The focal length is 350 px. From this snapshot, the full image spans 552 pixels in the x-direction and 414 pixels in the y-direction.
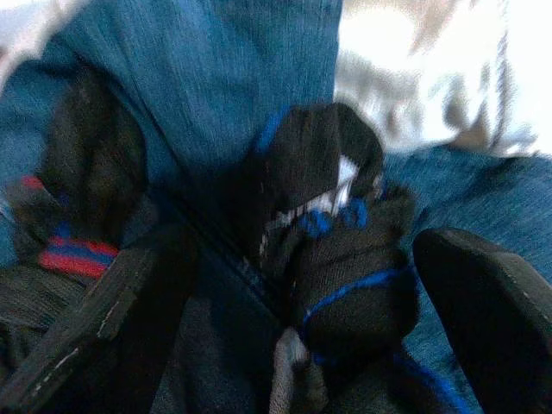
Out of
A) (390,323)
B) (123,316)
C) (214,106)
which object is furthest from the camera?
(214,106)

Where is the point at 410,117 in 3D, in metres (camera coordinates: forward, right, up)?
(0.113, 0.043, 0.028)

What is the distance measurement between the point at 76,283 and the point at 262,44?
9.7cm

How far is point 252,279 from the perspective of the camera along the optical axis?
12.6cm

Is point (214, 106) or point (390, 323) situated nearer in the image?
point (390, 323)

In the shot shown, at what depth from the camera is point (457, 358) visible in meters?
0.080

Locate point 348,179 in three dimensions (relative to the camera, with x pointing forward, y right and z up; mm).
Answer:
(108, 22, 8)

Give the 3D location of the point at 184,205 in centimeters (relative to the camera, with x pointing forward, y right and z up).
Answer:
(13.9, -3.7, 0.0)

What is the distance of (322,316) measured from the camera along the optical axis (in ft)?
0.300

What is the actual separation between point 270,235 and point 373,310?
0.132 ft

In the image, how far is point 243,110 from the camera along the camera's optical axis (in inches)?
4.64

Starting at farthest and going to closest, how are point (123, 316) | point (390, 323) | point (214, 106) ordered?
point (214, 106)
point (390, 323)
point (123, 316)

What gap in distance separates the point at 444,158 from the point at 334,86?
51 mm

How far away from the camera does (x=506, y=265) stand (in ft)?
0.230

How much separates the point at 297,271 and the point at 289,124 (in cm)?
4.6

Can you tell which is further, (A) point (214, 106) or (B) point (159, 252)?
(A) point (214, 106)

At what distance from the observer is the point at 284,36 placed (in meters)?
0.109

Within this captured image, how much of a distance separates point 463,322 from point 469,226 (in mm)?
56

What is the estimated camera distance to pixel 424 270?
0.092 meters

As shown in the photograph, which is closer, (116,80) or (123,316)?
(123,316)

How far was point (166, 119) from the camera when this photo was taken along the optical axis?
0.127 meters

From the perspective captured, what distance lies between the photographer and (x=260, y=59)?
11.1 cm

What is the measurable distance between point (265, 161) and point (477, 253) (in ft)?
0.219
